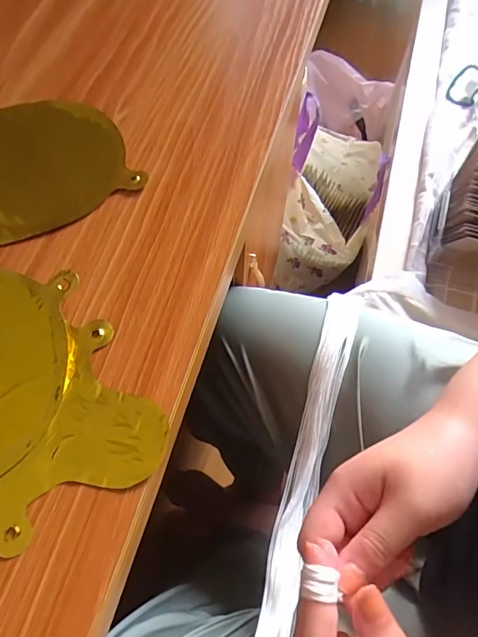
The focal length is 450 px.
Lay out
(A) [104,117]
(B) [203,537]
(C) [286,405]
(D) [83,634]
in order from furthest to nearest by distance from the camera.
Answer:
(B) [203,537] → (C) [286,405] → (A) [104,117] → (D) [83,634]

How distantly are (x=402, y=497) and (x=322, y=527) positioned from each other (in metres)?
0.046

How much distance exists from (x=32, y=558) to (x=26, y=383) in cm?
7.3

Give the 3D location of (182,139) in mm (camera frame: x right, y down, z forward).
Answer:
(-35, -110, 278)

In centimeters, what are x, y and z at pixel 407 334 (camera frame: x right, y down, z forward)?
(16.8, 1.6, 45.0)

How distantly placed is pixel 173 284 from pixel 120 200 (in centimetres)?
6.4

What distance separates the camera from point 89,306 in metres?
0.226

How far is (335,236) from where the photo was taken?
0.913 meters

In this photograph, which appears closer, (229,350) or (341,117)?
(229,350)

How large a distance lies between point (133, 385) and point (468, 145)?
2.428 feet

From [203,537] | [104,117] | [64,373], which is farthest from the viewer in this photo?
[203,537]

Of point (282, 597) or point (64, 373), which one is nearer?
point (64, 373)

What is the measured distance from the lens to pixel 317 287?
1.078 m

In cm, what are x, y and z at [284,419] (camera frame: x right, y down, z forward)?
(4.5, 10.0, 44.5)

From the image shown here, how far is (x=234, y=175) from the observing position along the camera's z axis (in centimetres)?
26.8

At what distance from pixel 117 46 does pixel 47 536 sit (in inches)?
12.36

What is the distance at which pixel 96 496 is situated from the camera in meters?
0.187

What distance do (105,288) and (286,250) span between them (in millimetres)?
816

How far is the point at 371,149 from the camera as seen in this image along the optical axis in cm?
95.3

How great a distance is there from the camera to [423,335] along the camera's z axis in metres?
0.453

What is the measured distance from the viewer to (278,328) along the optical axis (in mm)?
486

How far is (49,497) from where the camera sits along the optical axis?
0.612ft
